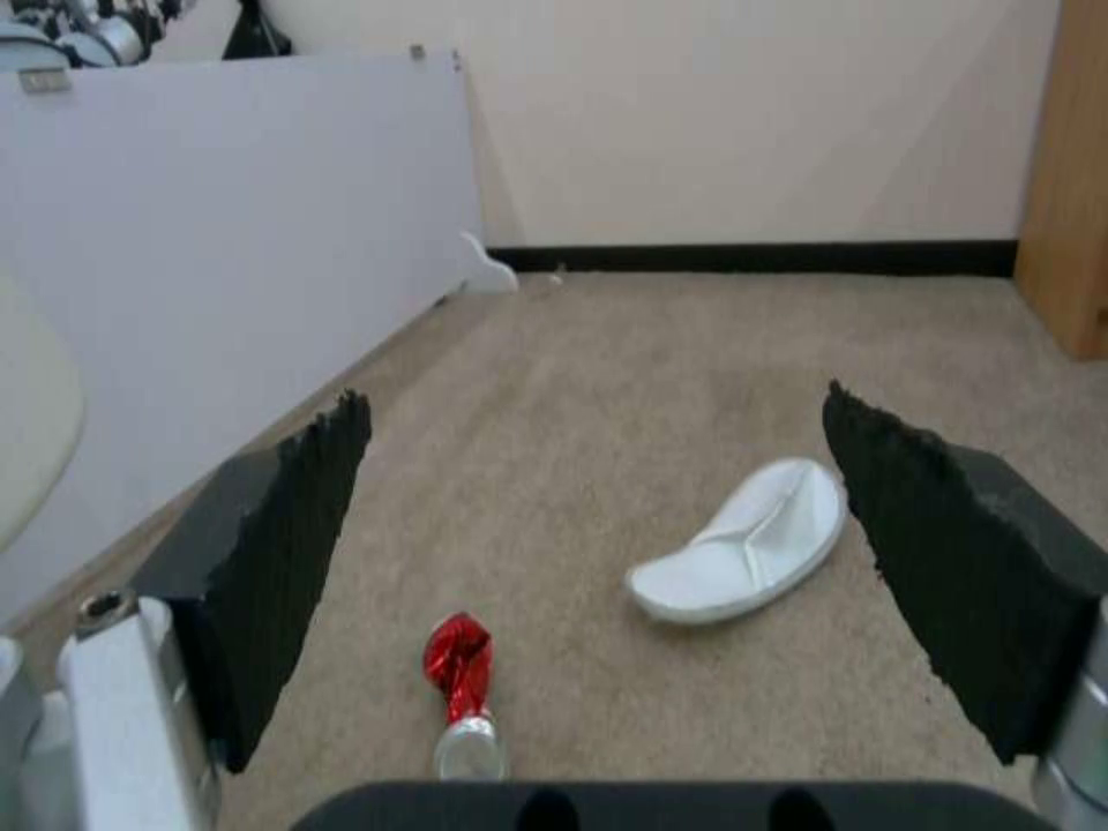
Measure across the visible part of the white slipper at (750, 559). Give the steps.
True size ≈ 9.3 cm
Opposite edges: (716, 515), (778, 594)
Apparent size = √((778 − 716)² + (594 − 515)²) = 100 px
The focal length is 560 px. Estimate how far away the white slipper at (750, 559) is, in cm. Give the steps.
Distance = focal length × true size ÷ apparent size = 560 × 9.3 ÷ 100 = 52.1 cm
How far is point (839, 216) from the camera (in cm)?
111.4
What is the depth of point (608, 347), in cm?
100.8
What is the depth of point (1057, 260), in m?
0.842
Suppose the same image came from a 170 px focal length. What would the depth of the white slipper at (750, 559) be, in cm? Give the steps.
Distance = focal length × true size ÷ apparent size = 170 × 9.3 ÷ 100 = 15.8 cm
